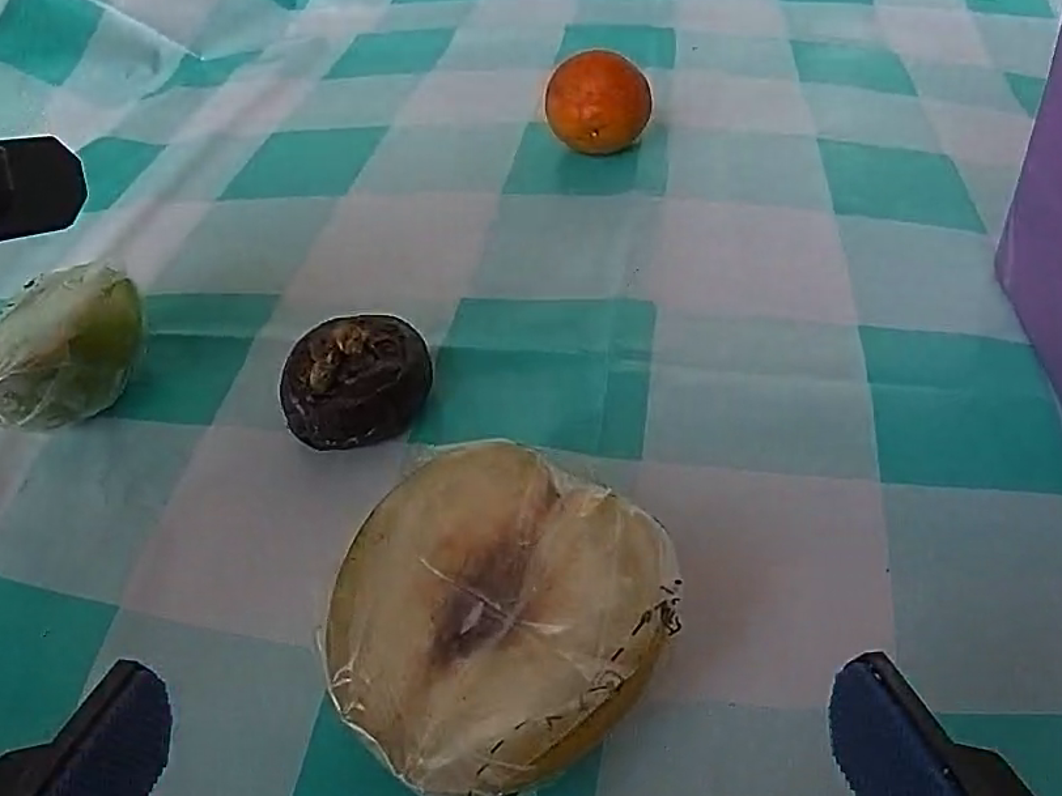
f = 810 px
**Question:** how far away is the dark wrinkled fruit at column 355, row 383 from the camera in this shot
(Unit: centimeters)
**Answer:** about 18.4 centimeters

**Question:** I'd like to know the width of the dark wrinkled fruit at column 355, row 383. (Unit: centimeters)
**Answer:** about 3.7 centimeters

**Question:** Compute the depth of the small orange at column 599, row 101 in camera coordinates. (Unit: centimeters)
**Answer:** about 25.5 centimeters

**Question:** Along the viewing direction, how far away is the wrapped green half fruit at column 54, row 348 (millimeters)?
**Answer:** about 182 millimeters

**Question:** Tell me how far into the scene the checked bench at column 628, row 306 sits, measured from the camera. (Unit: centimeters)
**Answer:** about 21.9 centimeters

